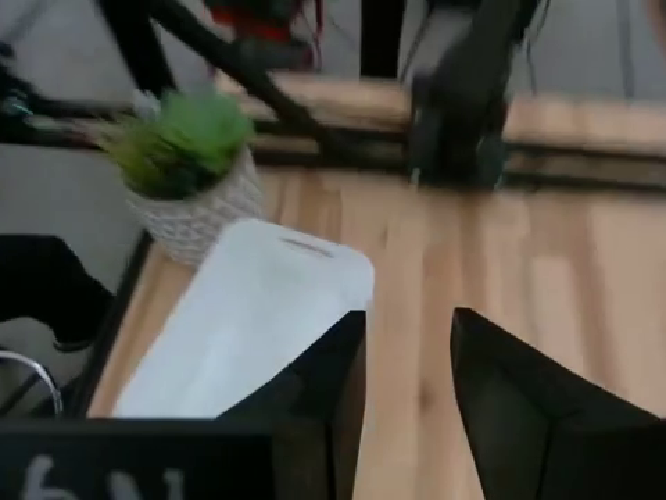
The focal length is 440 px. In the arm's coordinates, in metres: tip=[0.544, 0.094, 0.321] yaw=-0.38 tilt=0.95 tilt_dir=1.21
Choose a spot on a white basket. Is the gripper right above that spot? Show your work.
White basket: at (243, 334)
Going straight down, the gripper lands at: (383, 484)
Gap right in the image ≈ -0.120 m
Gap up in the image ≈ 0.105 m
Image right, in the arm's axes = (cos(yaw), sin(yaw)) = (cos(-0.38), sin(-0.38)) = (0.929, -0.371)
Image up, in the arm's axes = (-sin(yaw), cos(yaw)) = (0.371, 0.929)
Move = gap right × image right + gap up × image up = -0.120 × (0.929, -0.371) + 0.105 × (0.371, 0.929) = (-0.073, 0.142) m
New position = tip + move = (0.544, 0.094) + (-0.073, 0.142) = (0.471, 0.236) m
Distance to move = √((-0.073)² + 0.142²) = 0.160 m
Lined up (within 0.02 m)? 0.160 ≥ 0.02, so no
